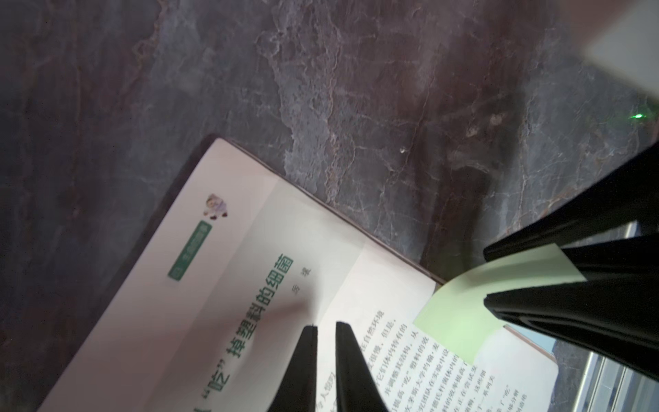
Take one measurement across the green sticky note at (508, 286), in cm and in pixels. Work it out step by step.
Real size ≈ 7.7 cm
Endpoints: (436, 341), (560, 248)
Size in the image = √((560 - 436)² + (341 - 248)²) = 155 px
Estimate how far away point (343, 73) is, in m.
0.12
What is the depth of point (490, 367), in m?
0.15
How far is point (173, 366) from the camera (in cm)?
10.3
